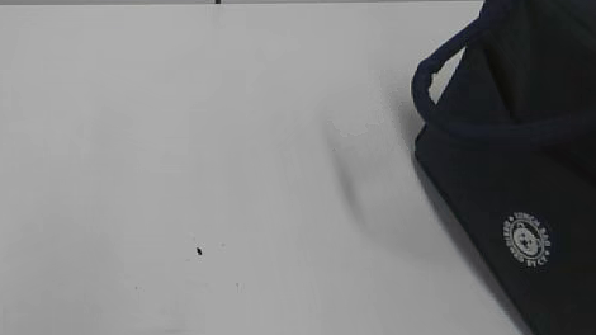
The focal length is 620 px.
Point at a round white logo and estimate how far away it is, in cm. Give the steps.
Location: (525, 240)
Edges: (508, 216), (545, 263)
Size in pixels = √((545 − 508)² + (263 − 216)²) = 60 px
True size ≈ 3.4 cm
Depth = focal length × true size / size in pixels = 620 × 3.4 / 60 = 35.1 cm
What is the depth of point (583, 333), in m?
0.341
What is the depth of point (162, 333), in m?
0.375
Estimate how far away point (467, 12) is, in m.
0.654
